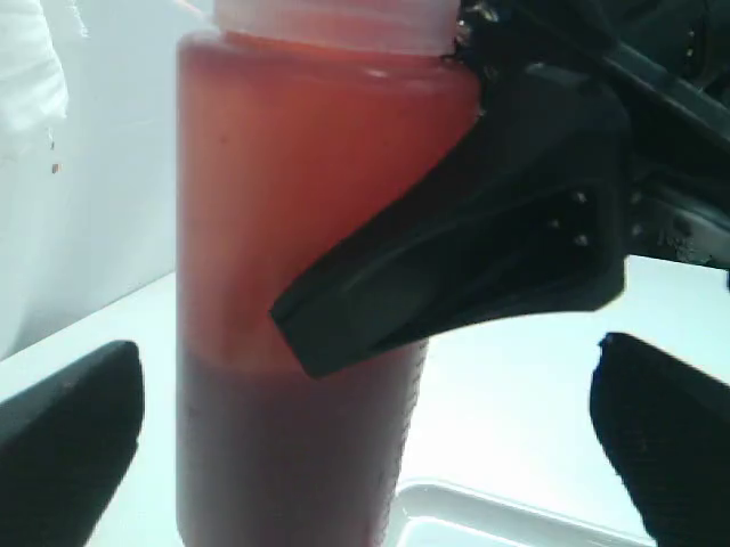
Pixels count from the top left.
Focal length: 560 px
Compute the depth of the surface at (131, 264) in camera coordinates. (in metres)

0.519 m.

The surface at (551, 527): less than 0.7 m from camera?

Yes.

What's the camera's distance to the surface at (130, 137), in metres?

0.487 m.

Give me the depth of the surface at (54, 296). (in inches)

18.1 in.

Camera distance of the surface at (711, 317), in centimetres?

49.6 cm.

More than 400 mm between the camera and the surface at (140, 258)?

Yes.

